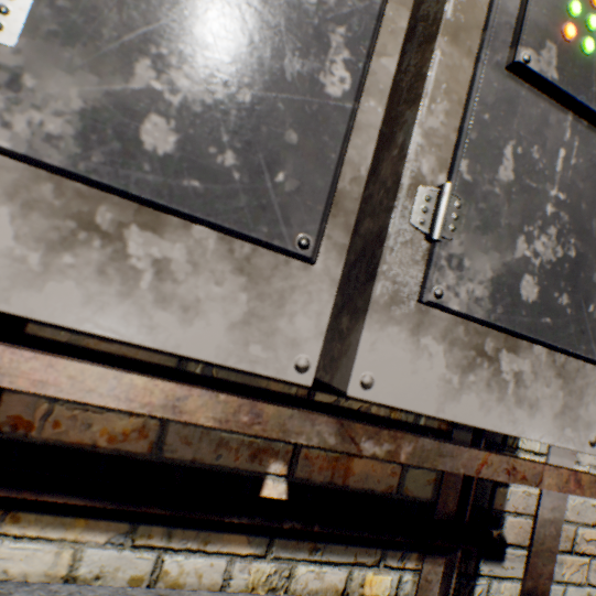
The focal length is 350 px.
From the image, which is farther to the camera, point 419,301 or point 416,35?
point 416,35

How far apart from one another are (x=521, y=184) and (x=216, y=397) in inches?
25.4

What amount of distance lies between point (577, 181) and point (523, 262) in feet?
0.71

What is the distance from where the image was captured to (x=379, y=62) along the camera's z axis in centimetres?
58

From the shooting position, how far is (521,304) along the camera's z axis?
25.5 inches

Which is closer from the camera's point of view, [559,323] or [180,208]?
[180,208]

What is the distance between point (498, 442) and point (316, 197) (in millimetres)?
953

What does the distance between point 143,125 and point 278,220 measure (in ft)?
0.68

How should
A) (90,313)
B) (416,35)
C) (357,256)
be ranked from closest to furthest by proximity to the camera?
(90,313), (357,256), (416,35)

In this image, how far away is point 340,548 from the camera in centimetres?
87

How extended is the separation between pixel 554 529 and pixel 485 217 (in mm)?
635

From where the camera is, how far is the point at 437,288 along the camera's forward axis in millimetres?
587

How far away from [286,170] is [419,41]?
43cm

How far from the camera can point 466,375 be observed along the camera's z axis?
62cm

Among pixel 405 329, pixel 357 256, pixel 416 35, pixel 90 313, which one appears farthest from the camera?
pixel 416 35

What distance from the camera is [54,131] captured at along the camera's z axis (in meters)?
0.41

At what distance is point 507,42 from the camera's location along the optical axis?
653 mm

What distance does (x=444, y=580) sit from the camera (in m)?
0.90

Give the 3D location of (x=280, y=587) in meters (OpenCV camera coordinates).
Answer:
(-0.04, 0.68, 0.82)

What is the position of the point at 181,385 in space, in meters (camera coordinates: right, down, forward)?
(-0.16, 0.12, 0.46)

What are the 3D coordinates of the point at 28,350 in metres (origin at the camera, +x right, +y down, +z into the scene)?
(-0.32, 0.06, 0.41)

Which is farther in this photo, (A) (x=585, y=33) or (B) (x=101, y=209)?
(A) (x=585, y=33)

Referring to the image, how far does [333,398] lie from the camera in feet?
2.86
